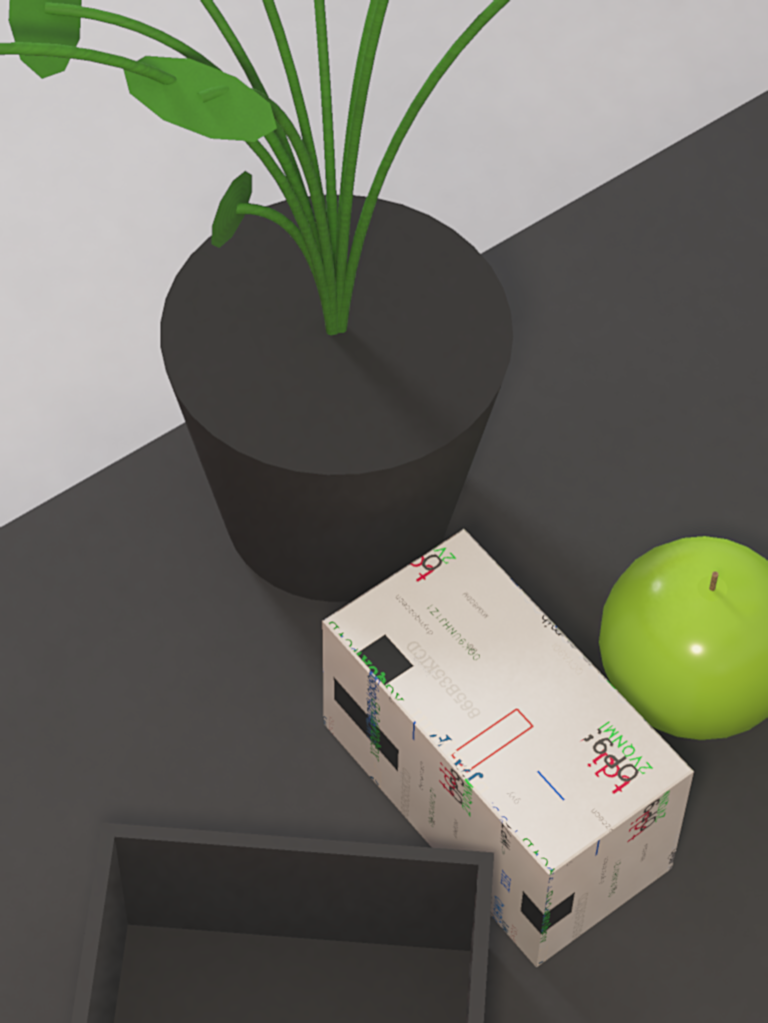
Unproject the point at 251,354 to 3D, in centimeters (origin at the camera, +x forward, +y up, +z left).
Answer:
(102.8, 5.9, 5.0)

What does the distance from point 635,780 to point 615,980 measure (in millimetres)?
90

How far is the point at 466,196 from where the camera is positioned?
7.056 ft

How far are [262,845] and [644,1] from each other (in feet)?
4.721

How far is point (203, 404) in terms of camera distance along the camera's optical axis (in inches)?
39.95

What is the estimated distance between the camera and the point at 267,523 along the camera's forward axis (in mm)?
1054

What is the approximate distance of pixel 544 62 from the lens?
7.320 ft

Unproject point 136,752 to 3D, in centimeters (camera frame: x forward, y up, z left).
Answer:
(107.0, -9.5, 9.7)

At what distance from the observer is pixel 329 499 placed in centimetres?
101.7

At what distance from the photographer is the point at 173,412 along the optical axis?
203.1 cm

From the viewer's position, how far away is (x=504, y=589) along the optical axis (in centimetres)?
102.0

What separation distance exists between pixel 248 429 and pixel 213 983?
0.678ft

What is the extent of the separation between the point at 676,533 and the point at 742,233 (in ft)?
0.545

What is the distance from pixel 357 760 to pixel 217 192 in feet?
3.755

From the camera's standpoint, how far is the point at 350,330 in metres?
1.035

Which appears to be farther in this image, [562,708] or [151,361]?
[151,361]

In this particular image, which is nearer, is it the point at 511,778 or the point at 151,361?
the point at 511,778

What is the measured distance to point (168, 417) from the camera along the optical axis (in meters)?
2.028

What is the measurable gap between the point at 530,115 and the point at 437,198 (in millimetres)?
116

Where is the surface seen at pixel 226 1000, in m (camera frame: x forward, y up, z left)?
(1.009, -0.181, 0.058)

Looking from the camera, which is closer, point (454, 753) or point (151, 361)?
point (454, 753)
